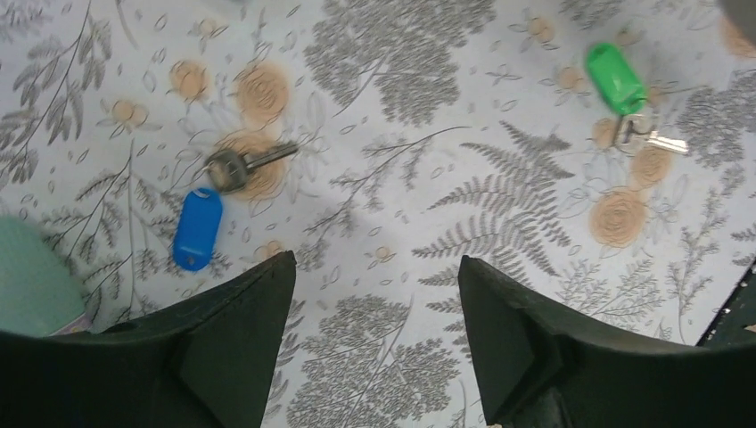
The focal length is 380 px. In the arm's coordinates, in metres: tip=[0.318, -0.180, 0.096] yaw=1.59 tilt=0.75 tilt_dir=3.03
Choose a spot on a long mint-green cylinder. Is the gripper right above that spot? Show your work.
Long mint-green cylinder: at (40, 292)
Going straight down, the gripper lands at: (359, 231)
Error right in the image ≈ -0.157 m
Error up in the image ≈ -0.021 m
Image right, in the arm's axes = (cos(yaw), sin(yaw)) = (cos(1.59), sin(1.59)) = (-0.019, 1.000)
Image up, in the arm's axes = (-sin(yaw), cos(yaw)) = (-1.000, -0.019)
Move = error right * image right + error up * image up = -0.157 * (-0.019, 1.000) + (-0.021) * (-1.000, -0.019) = (0.024, -0.157) m
Goal = tip + move = (0.318, -0.180) + (0.024, -0.157) = (0.342, -0.337) m
Distance to move = sqrt(0.024^2 + (-0.157)^2) = 0.159 m
Lined up (within 0.02 m)? 0.159 >= 0.02, so no
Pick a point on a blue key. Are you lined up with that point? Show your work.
Blue key: at (195, 236)
Going straight down, the gripper lands at: (359, 231)
Error right in the image ≈ -0.093 m
Error up in the image ≈ 0.000 m
Image right, in the arm's axes = (cos(yaw), sin(yaw)) = (cos(1.59), sin(1.59)) = (-0.019, 1.000)
Image up, in the arm's axes = (-sin(yaw), cos(yaw)) = (-1.000, -0.019)
Move = error right * image right + error up * image up = -0.093 * (-0.019, 1.000) + 0.000 * (-1.000, -0.019) = (0.002, -0.093) m
Goal = tip + move = (0.318, -0.180) + (0.002, -0.093) = (0.320, -0.273) m
Distance to move = sqrt(0.002^2 + (-0.093)^2) = 0.093 m
Lined up (within 0.02 m)? 0.093 >= 0.02, so no
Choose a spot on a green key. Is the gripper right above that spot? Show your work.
Green key: at (620, 86)
Going straight down, the gripper lands at: (359, 231)
Error right in the image ≈ 0.161 m
Error up in the image ≈ 0.089 m
Image right, in the arm's axes = (cos(yaw), sin(yaw)) = (cos(1.59), sin(1.59)) = (-0.019, 1.000)
Image up, in the arm's axes = (-sin(yaw), cos(yaw)) = (-1.000, -0.019)
Move = error right * image right + error up * image up = 0.161 * (-0.019, 1.000) + 0.089 * (-1.000, -0.019) = (-0.092, 0.159) m
Goal = tip + move = (0.318, -0.180) + (-0.092, 0.159) = (0.226, -0.021) m
Distance to move = sqrt((-0.092)^2 + 0.159^2) = 0.184 m
Lined up (within 0.02 m)? 0.184 >= 0.02, so no
